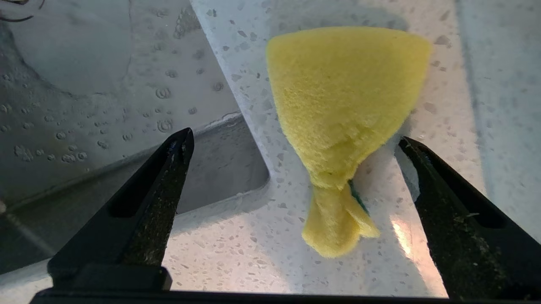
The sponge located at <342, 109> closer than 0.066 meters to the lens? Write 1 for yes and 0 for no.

0

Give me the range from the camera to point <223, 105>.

0.352 meters

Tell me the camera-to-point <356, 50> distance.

0.103 meters

